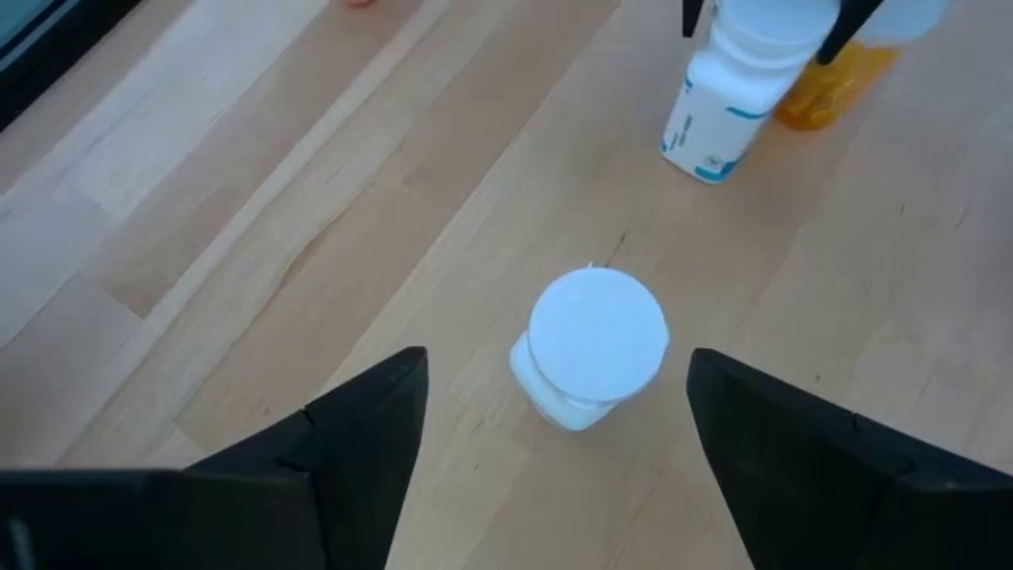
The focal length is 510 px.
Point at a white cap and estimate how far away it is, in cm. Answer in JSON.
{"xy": [595, 330], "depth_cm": 14.6}
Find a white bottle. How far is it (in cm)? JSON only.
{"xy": [768, 32], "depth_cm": 17.3}
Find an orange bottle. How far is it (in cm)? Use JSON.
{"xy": [831, 84], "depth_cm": 22.7}
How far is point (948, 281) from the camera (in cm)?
22.7
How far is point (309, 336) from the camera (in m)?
0.237
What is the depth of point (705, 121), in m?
0.210
